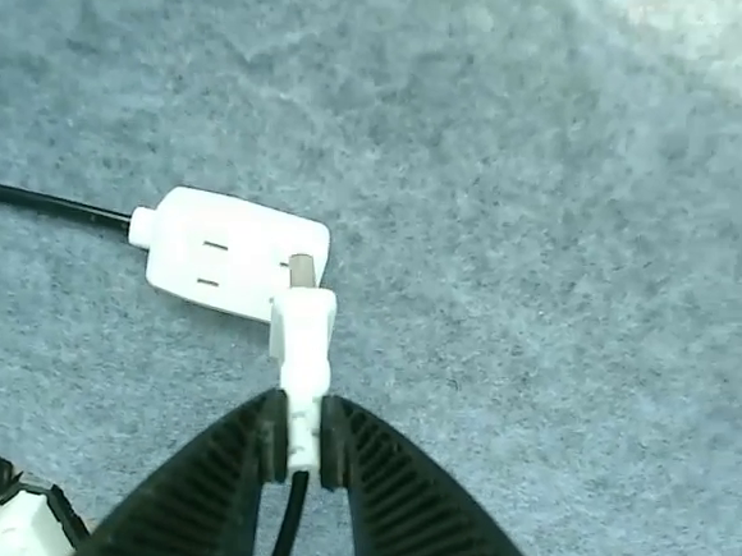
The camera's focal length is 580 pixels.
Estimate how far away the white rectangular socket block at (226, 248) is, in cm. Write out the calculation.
Real size: about 3.3 cm
Opposite edges: (209, 307), (241, 199)
Apparent size = sqrt((241 - 209)^2 + (307 - 199)^2) = 113 px
Distance = focal length * real size / apparent size = 580 * 3.3 / 113 = 16.9 cm
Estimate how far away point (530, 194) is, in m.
0.17
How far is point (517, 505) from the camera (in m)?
0.23
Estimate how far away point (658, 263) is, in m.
0.18
